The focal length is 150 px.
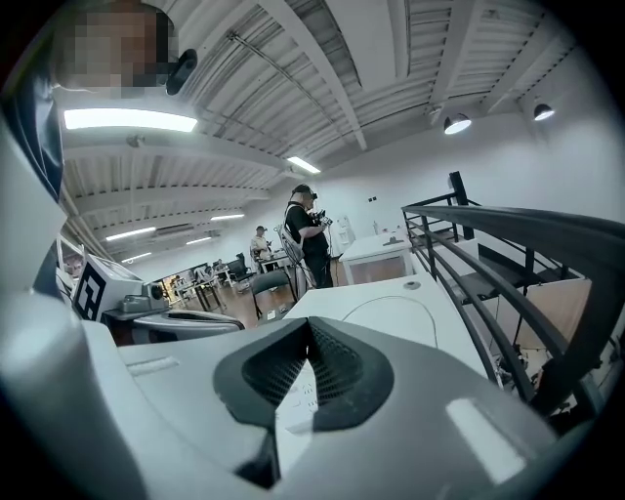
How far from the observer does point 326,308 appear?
1.862ft

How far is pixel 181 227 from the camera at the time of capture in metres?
4.068

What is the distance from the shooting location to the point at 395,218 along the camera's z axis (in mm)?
3211

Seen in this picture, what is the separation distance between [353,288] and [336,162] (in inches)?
149.37

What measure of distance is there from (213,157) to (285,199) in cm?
270.0

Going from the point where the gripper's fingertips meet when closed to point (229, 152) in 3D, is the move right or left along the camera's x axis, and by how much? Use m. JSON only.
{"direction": "left", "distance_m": 1.238}

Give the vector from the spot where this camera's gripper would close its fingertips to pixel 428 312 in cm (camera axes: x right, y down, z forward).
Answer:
(33.4, 13.5, 21.8)

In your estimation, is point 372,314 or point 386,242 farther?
point 386,242

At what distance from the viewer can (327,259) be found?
4.820ft

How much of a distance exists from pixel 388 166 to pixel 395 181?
0.388 m

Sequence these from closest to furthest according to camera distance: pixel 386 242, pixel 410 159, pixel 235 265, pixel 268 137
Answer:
1. pixel 386 242
2. pixel 268 137
3. pixel 410 159
4. pixel 235 265

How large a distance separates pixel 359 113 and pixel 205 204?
4549 mm

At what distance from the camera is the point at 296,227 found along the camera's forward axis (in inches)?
52.68

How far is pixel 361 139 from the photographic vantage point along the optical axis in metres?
2.635

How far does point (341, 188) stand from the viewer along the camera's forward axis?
147.18 inches

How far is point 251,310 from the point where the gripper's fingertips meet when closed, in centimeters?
333.2

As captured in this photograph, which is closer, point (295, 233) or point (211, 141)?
point (295, 233)

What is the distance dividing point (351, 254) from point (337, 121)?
2.594m

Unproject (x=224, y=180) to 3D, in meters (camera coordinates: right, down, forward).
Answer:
(-2.021, -1.530, 2.993)

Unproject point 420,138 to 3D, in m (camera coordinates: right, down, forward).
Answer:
(2.485, -2.435, 2.428)

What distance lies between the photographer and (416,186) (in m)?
2.786

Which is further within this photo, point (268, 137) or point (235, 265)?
point (235, 265)

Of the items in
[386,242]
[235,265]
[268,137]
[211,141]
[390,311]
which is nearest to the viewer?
[390,311]

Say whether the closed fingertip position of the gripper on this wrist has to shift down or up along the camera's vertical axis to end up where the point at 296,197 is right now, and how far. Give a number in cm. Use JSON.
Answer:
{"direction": "up", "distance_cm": 54.0}

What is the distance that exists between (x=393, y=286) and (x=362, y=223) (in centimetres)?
338.2

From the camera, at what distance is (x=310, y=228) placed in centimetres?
132.4

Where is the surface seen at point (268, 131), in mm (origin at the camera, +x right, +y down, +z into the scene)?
(-707, -1901, 2040)
